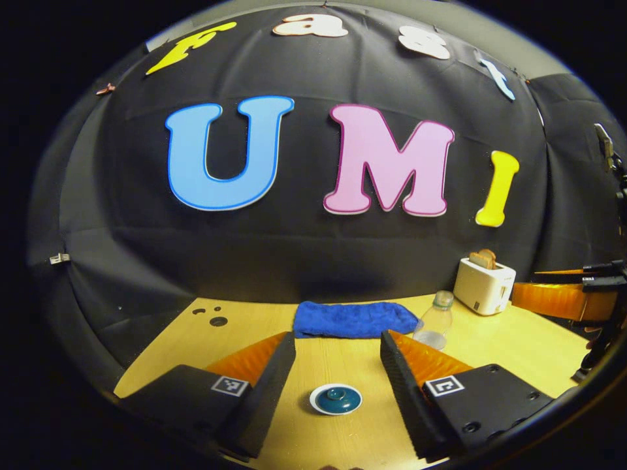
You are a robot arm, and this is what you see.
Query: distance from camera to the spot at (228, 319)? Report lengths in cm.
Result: The depth is 54.0cm.
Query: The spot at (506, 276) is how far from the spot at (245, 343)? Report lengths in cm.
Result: Somewhere around 73.7cm.
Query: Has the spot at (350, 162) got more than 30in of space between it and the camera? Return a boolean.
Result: False
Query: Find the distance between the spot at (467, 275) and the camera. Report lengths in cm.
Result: The spot at (467, 275) sits about 52.3cm away.
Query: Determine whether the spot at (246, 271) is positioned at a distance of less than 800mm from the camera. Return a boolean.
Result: True
